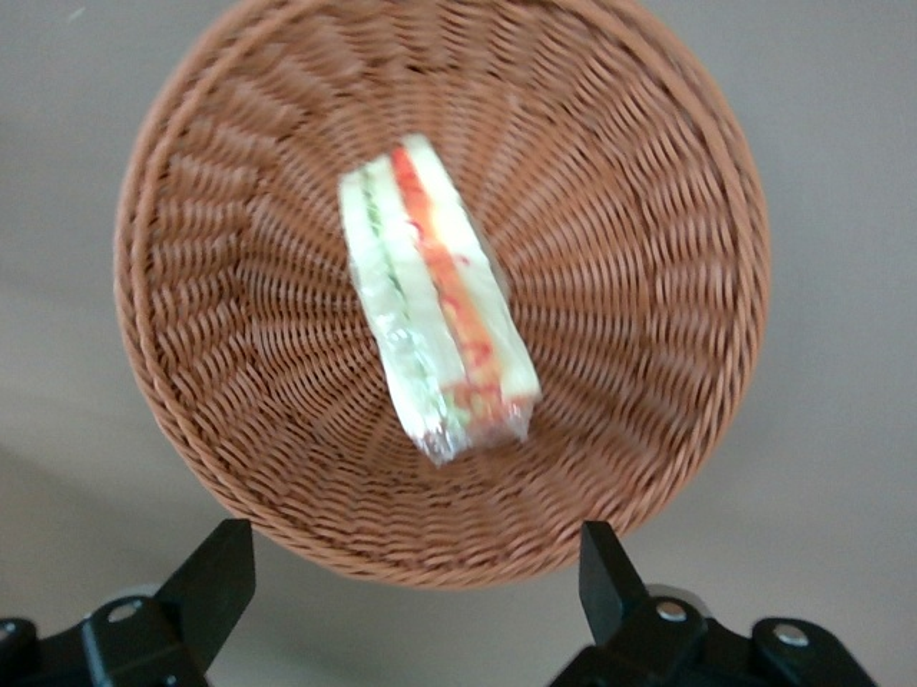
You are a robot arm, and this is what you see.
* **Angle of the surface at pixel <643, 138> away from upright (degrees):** 37
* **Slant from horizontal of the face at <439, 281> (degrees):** 36
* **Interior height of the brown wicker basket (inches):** 2.0
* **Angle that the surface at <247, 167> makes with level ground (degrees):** 51
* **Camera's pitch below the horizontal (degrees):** 75
